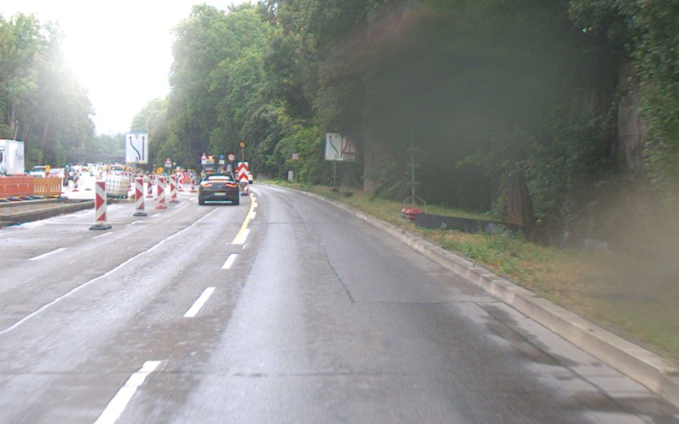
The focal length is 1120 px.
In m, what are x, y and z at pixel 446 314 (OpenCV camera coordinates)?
(1.16, 1.06, 12.12)

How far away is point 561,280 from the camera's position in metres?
14.0

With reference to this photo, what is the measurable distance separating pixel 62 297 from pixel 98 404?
21.6ft

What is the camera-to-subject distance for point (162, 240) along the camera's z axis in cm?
2467

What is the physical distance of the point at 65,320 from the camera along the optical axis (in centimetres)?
1172

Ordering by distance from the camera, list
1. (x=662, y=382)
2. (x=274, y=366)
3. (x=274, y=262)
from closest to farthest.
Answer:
(x=662, y=382)
(x=274, y=366)
(x=274, y=262)

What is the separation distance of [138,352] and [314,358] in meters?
1.52

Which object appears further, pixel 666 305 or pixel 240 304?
pixel 240 304

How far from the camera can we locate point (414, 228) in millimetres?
26627

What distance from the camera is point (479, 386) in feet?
26.9

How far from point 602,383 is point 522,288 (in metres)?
5.03

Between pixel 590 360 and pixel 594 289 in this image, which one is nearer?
pixel 590 360

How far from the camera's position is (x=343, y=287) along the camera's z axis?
593 inches

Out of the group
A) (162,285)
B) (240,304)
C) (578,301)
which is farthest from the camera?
(162,285)

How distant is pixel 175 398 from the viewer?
764 centimetres

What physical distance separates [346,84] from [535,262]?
4904cm

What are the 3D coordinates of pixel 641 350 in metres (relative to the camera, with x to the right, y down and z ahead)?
(2.42, 1.06, 9.01)

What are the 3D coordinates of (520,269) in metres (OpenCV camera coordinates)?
(2.48, 0.75, 15.36)

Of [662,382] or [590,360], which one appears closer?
[662,382]

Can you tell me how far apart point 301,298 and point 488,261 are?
4.70 metres

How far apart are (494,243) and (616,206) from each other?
3.98 meters

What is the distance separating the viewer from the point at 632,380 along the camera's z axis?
8.49m

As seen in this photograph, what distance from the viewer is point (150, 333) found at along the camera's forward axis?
1089 cm
